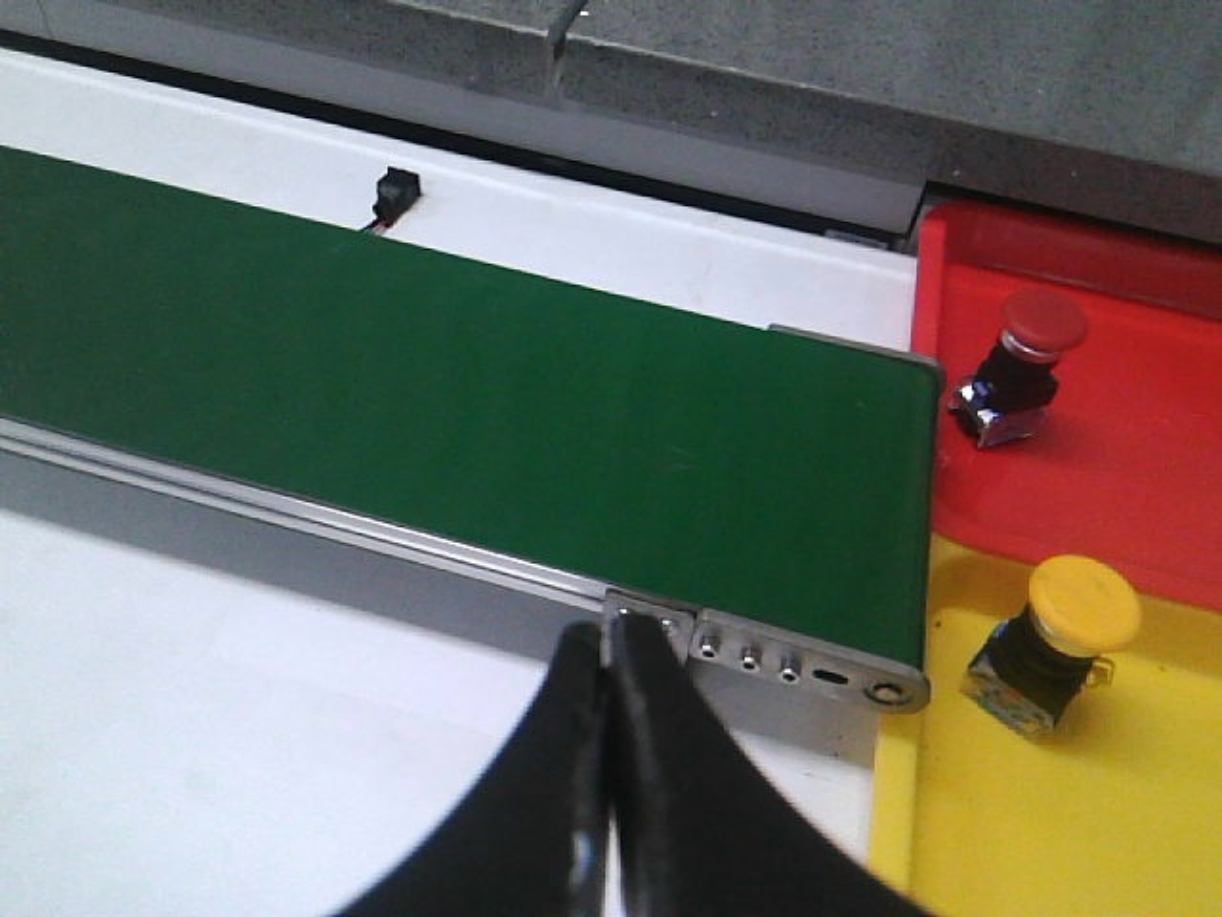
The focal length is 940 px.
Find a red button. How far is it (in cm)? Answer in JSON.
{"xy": [1045, 319], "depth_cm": 42.6}
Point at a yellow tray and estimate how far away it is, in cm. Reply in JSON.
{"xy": [1096, 816], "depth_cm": 35.8}
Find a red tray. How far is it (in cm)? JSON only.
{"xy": [1117, 482], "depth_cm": 46.8}
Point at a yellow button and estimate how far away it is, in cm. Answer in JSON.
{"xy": [1083, 602], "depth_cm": 32.9}
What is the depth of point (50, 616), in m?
0.381
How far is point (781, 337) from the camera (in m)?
0.418
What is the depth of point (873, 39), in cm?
55.0
